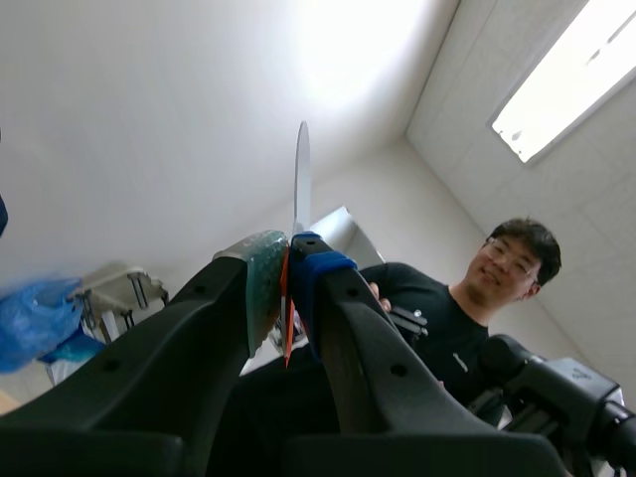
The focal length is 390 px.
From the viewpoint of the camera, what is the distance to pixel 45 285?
162.3 cm

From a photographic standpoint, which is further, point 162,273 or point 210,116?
point 162,273

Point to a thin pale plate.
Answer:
(300, 179)

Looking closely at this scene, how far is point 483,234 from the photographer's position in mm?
2483

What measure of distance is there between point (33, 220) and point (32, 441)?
5.243 feet

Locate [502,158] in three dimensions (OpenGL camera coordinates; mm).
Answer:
(891, 387, -1934)

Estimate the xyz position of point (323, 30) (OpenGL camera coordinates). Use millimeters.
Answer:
(-3, 703, -1320)

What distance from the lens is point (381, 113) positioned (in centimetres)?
209.2

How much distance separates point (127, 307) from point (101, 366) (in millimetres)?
2492

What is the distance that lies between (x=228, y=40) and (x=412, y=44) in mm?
910

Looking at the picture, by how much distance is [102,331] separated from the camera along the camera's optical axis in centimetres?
198.5

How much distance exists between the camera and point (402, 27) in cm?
154.4

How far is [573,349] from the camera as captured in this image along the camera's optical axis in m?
2.319

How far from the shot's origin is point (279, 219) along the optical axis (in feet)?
7.990

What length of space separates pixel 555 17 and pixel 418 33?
51.7 centimetres

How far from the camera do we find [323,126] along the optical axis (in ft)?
6.158

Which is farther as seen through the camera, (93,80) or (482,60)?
(482,60)

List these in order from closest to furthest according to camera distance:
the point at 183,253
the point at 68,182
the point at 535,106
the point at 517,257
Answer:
the point at 517,257, the point at 68,182, the point at 535,106, the point at 183,253
